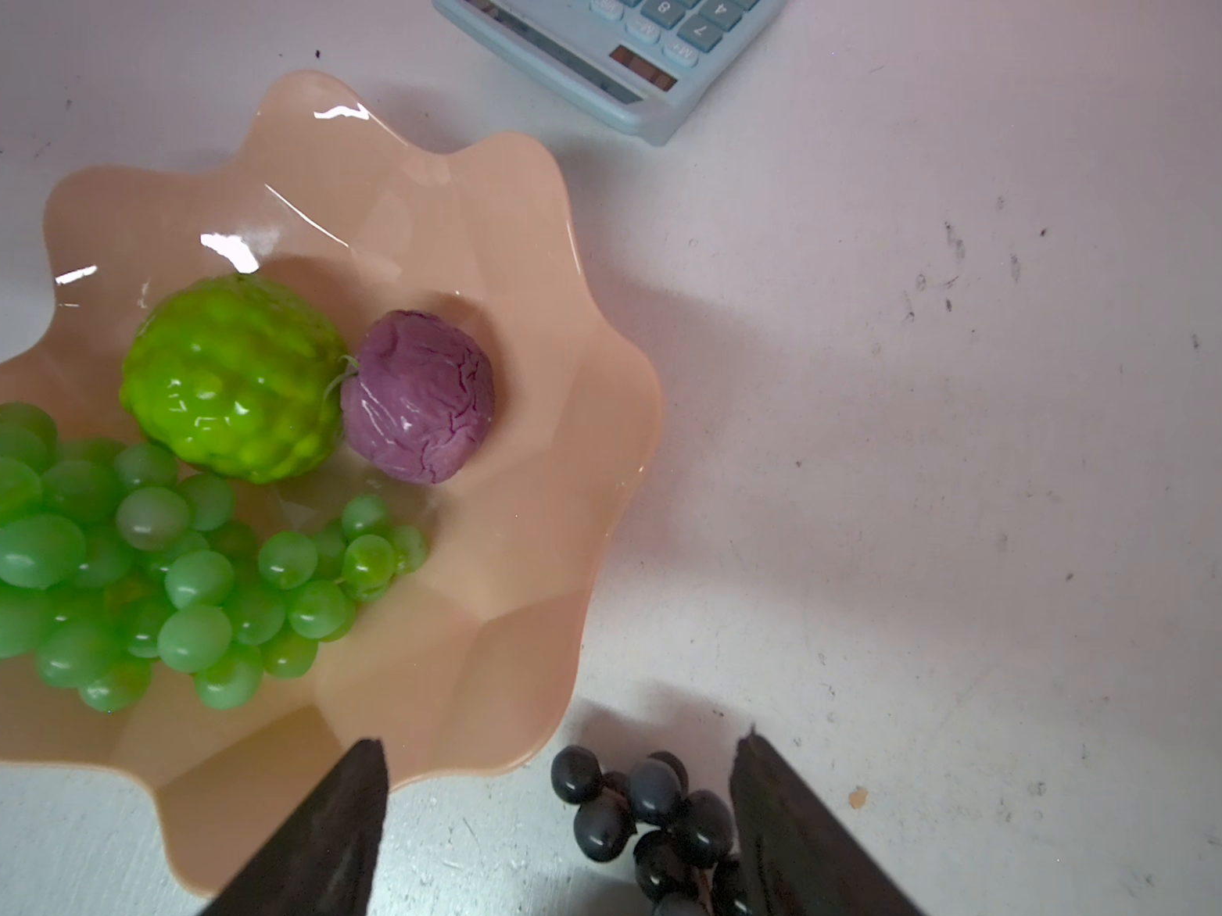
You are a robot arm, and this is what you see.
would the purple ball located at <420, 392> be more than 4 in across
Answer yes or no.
No
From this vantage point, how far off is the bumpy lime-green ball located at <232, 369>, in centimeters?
17.1 cm
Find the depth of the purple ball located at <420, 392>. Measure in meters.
0.180 m
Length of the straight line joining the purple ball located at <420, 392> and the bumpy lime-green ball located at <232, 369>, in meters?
0.059 m
